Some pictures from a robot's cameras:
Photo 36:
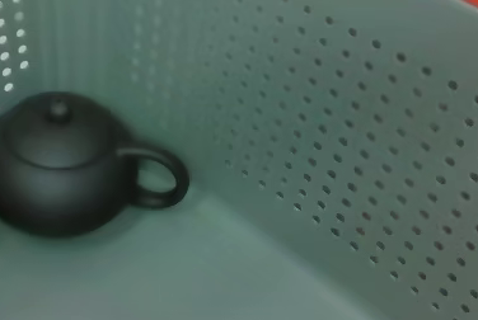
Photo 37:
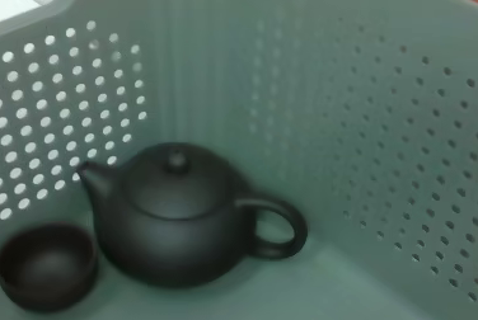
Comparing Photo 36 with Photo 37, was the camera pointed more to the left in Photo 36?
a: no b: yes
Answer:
a
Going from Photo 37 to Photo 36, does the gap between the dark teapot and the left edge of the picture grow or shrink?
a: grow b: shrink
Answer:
b
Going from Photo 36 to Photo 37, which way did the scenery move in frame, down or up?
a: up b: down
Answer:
b
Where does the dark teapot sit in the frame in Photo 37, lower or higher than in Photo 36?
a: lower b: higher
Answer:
a
